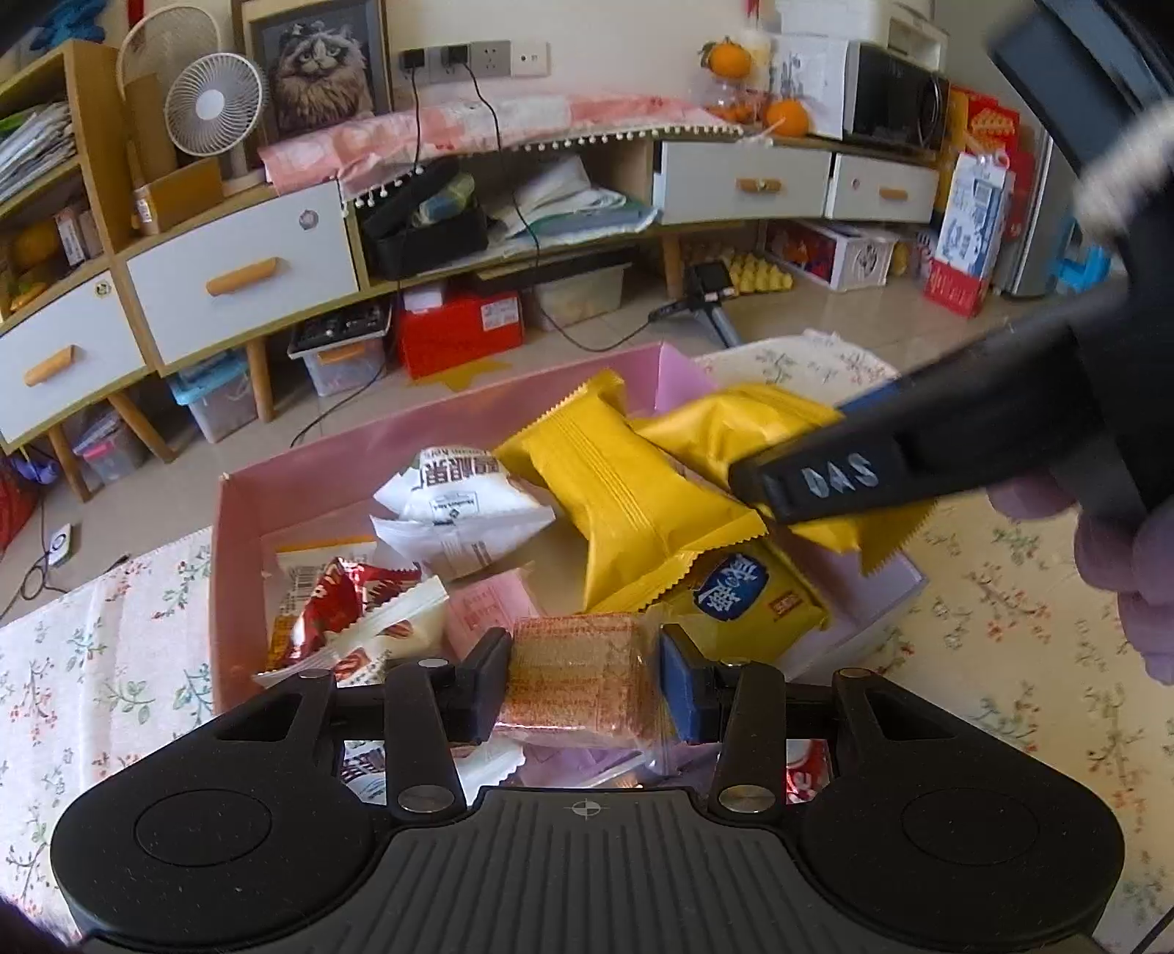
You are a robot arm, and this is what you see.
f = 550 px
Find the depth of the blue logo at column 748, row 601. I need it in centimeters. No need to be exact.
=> 20 cm
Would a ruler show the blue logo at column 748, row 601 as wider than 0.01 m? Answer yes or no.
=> yes
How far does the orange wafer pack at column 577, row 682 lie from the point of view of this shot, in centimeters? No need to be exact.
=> 13 cm
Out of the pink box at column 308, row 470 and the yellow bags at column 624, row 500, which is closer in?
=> the yellow bags
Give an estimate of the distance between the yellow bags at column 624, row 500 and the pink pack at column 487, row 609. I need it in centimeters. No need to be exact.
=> 6 cm
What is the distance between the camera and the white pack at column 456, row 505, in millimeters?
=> 210 mm
